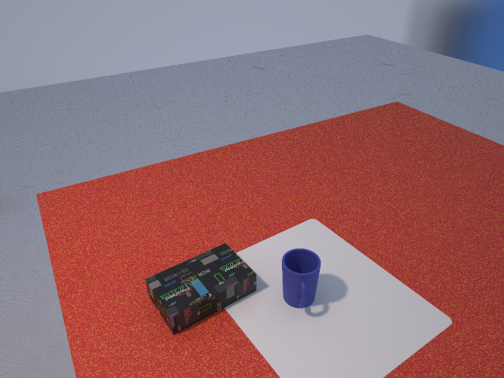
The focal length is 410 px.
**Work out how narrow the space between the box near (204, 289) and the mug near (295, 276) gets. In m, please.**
0.057

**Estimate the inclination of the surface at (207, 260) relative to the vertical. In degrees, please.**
90

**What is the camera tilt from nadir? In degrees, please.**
57

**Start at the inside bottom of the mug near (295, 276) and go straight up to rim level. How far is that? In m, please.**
0.101

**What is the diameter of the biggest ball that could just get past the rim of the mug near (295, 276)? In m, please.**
0.070

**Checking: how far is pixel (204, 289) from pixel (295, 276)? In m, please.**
0.191

